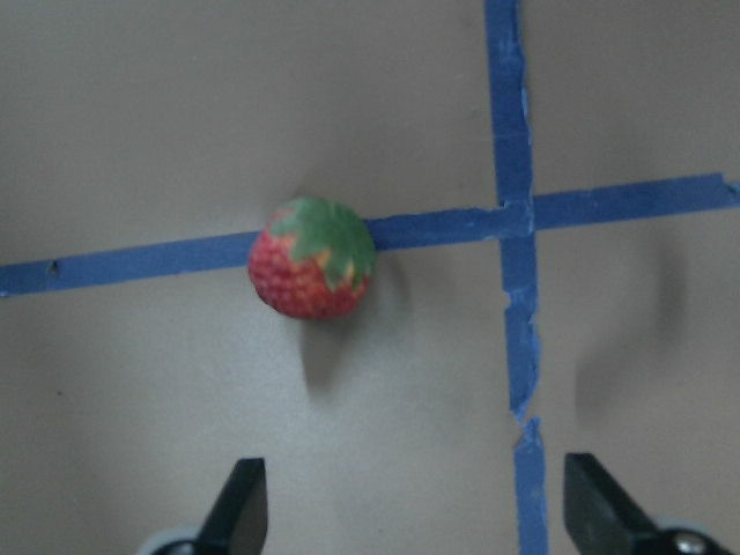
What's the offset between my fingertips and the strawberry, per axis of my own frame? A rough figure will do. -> left: 0.03 metres, up: 0.06 metres and back: 0.02 metres
